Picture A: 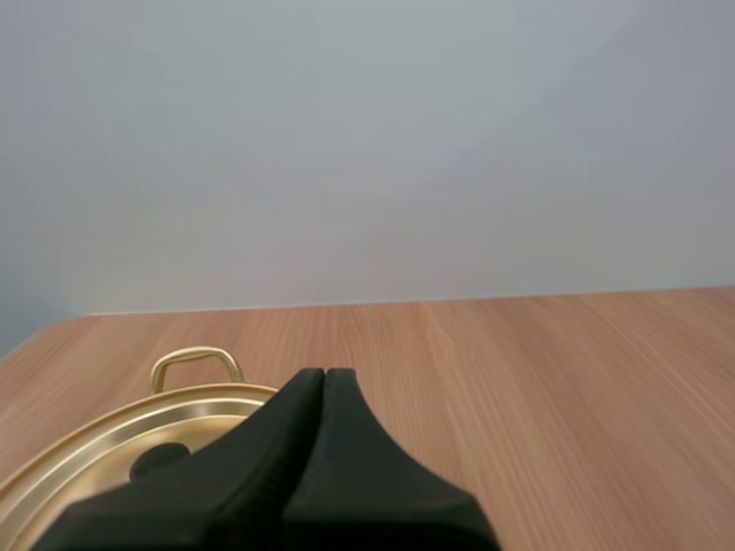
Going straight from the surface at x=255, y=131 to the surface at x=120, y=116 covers 12.6 cm.
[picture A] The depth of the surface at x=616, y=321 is 45.4 cm.
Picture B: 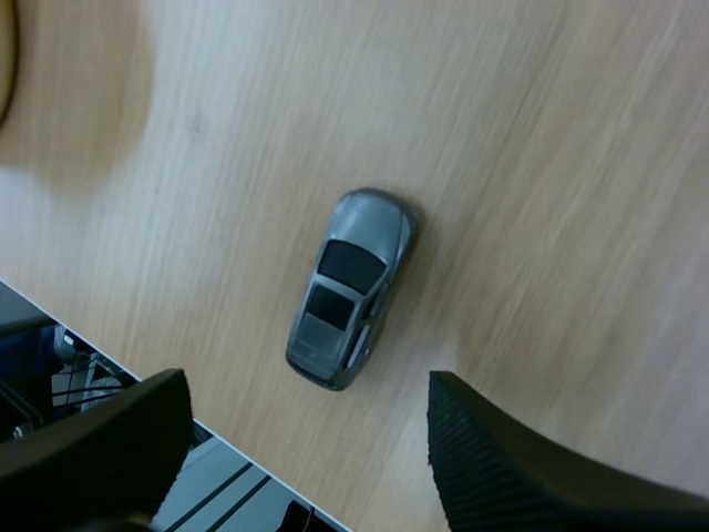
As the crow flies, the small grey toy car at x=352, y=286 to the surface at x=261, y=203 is 5.5 cm.
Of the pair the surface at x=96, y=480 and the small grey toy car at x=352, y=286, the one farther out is the small grey toy car at x=352, y=286.
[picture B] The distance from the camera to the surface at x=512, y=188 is 12.6 cm.
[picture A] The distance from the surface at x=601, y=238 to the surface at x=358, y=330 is 28.3 cm.
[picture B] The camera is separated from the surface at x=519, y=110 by 12.2 cm.
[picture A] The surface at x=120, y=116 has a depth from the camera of 41.5 cm.
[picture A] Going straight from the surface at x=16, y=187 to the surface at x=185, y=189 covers 16.6 cm.
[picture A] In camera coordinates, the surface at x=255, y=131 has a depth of 42.6 cm.
